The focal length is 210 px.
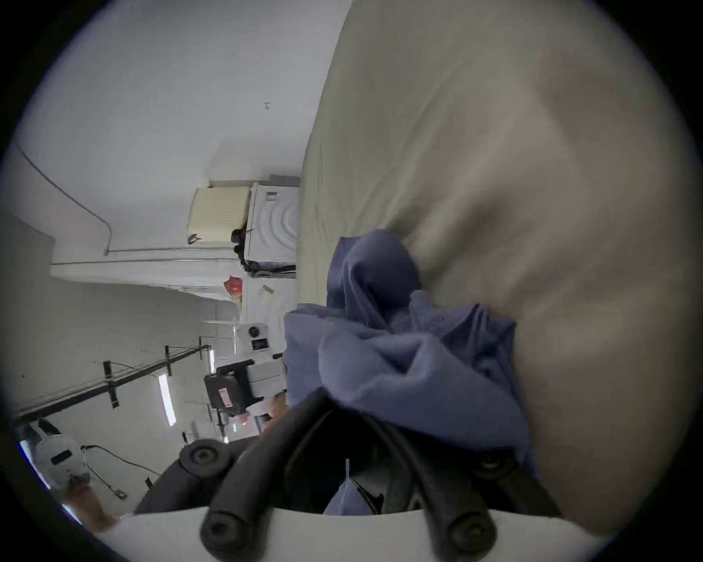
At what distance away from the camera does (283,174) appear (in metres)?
1.35

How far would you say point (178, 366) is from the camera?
2.52 metres

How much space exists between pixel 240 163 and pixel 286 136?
417 mm

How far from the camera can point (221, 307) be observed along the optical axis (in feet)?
10.35

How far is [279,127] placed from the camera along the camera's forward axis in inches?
35.53

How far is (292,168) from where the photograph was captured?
51.01 inches

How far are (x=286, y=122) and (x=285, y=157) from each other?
0.31 metres

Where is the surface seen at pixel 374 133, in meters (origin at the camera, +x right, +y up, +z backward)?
(0.016, 0.107, -0.125)

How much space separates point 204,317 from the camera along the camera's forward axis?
3020 millimetres

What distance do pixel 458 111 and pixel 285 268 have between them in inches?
52.67

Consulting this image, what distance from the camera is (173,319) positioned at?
9.149 ft

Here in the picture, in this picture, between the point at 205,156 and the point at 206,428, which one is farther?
the point at 206,428

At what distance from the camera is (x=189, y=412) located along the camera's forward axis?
7.897 ft

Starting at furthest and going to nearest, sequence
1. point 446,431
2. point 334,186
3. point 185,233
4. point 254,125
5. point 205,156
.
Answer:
point 185,233 → point 205,156 → point 254,125 → point 334,186 → point 446,431

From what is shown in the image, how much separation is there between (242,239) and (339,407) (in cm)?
136.9

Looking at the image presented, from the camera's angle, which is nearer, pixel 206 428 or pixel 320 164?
pixel 320 164

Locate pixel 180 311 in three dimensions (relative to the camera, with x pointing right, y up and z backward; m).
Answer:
(-3.056, -0.544, -2.860)

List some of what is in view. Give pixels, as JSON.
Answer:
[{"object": "shirt", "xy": [410, 364]}]
